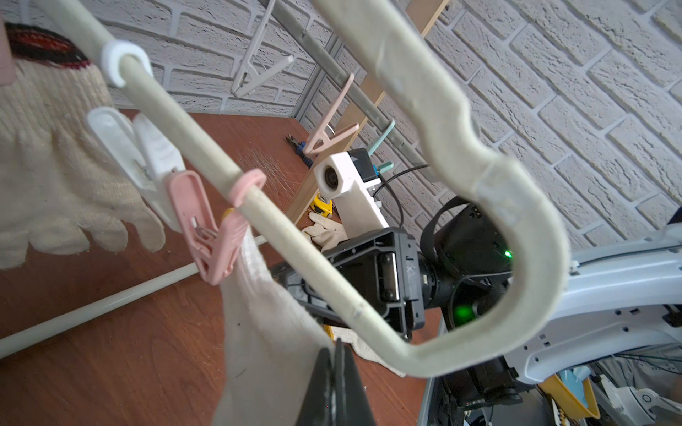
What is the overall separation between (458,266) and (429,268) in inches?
1.05

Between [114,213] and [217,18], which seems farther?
[217,18]

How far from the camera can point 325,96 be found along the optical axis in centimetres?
78.2

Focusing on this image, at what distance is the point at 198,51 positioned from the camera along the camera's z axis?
0.471 meters

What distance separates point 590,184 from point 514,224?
0.699 meters

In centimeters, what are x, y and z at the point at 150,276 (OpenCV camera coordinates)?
(-22.6, 6.5, 29.2)

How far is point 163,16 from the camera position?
0.394 metres

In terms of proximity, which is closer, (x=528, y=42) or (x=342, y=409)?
(x=342, y=409)

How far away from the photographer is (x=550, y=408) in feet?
2.129

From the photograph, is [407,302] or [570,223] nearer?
[407,302]

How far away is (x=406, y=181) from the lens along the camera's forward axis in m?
0.724

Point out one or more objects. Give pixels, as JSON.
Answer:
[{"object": "pink plastic clip", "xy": [206, 229]}, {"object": "cream plastic hanger", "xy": [524, 199]}]

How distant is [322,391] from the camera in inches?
2.75

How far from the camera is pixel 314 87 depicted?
776 millimetres

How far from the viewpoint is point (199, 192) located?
0.101m

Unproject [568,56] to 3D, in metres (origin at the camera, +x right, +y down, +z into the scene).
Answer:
(0.477, -0.314, 0.490)

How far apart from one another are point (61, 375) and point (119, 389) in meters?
0.046

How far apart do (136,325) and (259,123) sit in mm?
515
